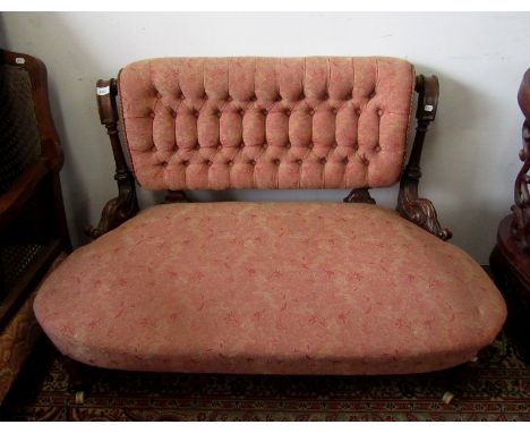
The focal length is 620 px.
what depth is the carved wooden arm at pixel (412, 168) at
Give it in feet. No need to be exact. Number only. 6
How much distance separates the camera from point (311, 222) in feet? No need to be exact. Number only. 6
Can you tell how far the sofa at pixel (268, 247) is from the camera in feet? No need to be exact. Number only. 5
